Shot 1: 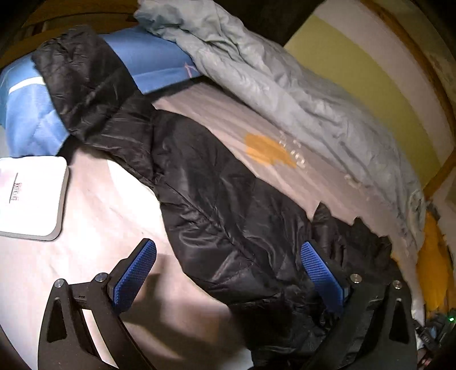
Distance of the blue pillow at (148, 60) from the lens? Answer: ~23 centimetres.
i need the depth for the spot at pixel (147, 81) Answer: ~24 centimetres.
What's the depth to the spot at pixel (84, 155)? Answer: ~15 centimetres.
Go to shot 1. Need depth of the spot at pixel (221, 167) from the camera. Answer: ~21 centimetres.
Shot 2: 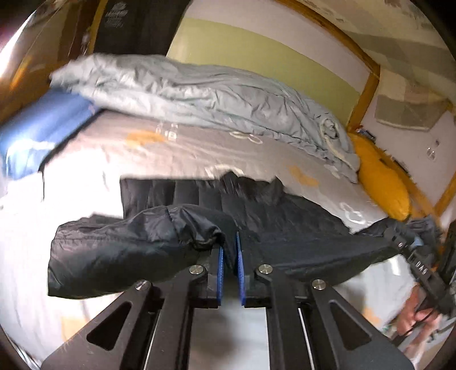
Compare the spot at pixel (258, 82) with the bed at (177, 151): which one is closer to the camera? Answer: The bed at (177, 151).
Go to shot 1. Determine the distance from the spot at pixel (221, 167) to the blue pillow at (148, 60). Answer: ~25 centimetres.
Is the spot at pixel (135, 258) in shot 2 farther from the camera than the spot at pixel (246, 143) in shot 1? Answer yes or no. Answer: No.
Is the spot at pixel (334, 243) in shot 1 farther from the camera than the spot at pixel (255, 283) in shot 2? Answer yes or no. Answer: Yes.
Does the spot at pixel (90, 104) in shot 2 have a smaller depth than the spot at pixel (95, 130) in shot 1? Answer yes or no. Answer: No.
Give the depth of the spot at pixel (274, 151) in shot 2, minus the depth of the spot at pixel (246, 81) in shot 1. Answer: 34 centimetres.
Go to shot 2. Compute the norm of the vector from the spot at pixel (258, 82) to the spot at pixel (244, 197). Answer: ~76 centimetres.
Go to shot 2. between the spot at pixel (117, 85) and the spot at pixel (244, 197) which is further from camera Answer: The spot at pixel (117, 85).
